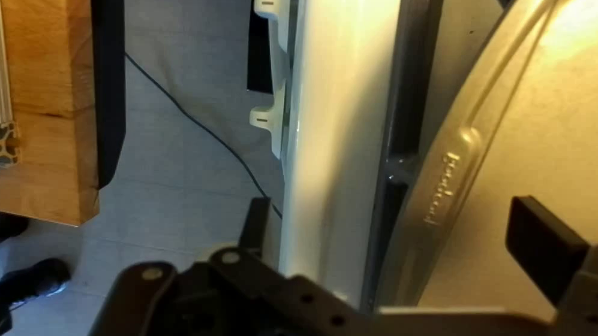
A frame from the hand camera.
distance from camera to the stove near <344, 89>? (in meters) Approximately 0.226 m.
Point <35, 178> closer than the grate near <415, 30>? no
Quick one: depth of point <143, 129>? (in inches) Somewhere near 49.9 in.
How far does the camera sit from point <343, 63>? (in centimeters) The camera is 22.1 cm from point <343, 63>.
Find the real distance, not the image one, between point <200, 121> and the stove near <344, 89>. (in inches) Close to 41.3 in.
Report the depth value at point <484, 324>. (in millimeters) Around 92 mm.
